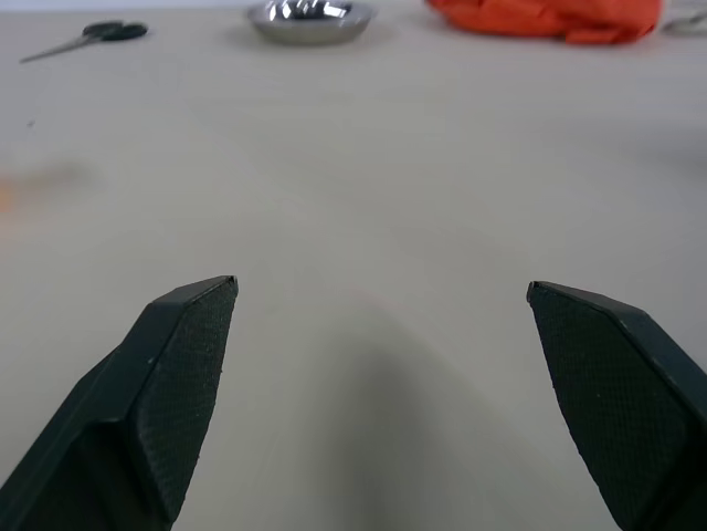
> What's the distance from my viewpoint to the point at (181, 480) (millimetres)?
~68 mm.
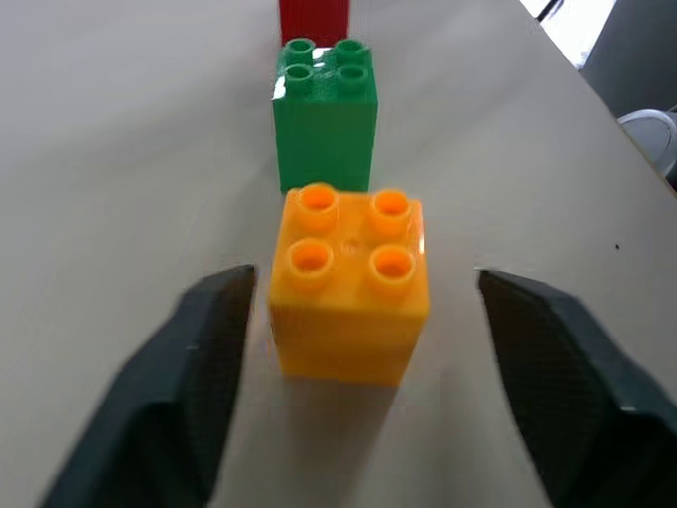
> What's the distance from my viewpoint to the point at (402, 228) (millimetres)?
~93 mm.
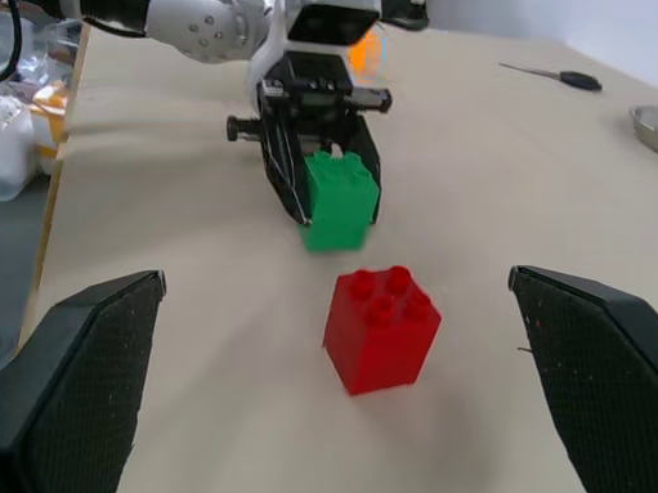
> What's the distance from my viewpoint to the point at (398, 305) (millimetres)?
~194 mm.
